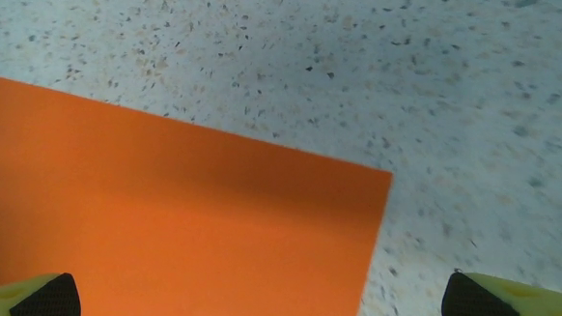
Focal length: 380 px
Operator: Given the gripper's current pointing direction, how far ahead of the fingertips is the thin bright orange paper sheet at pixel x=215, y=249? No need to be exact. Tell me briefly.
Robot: 48mm or so.
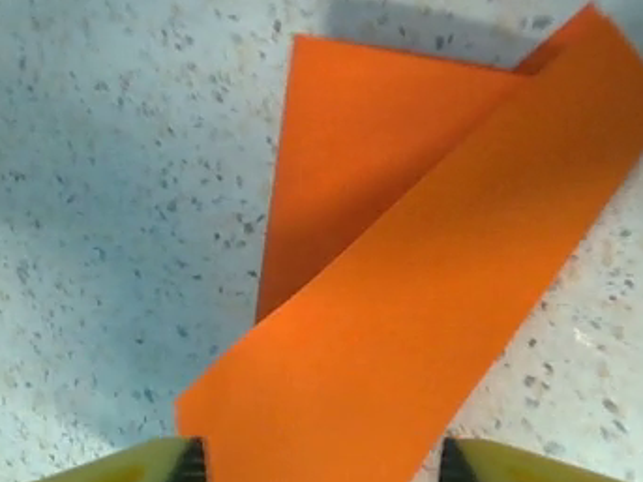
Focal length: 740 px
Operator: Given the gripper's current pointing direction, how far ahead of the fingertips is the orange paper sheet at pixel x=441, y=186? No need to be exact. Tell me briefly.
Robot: 54mm or so.
